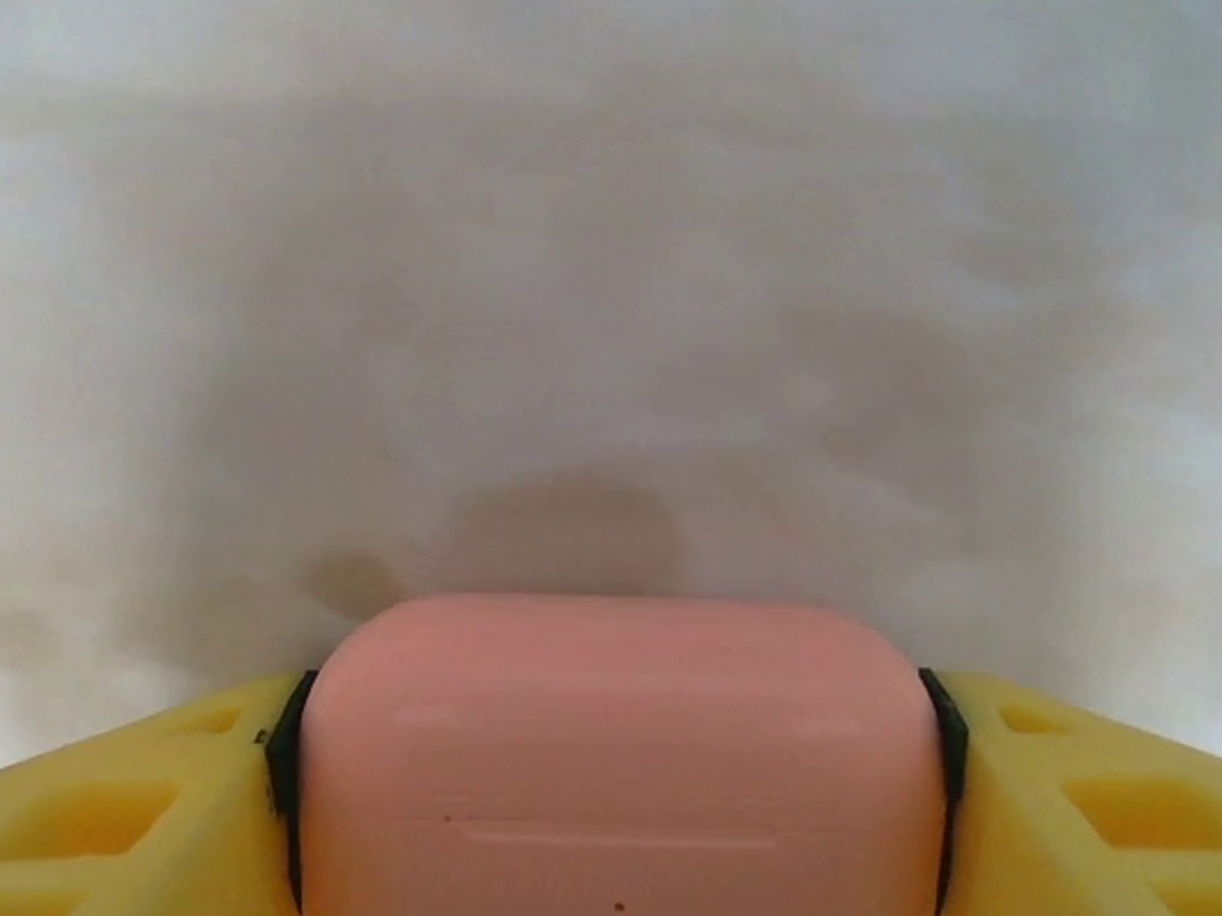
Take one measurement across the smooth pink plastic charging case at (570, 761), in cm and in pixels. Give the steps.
Actual size ≈ 5.3 cm
Endpoints: (302, 761), (937, 761)
Size in the image = 937 − 302 = 635 px
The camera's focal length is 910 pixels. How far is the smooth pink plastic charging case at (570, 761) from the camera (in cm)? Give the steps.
Distance = focal length × actual size / size in the image = 910 × 5.3 / 635 = 7.6 cm
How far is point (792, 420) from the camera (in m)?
0.09
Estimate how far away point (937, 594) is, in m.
0.10
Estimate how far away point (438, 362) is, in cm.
9.1
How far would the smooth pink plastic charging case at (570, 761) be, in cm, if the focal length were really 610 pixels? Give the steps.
Distance = focal length × actual size / size in the image = 610 × 5.3 / 635 = 5.1 cm
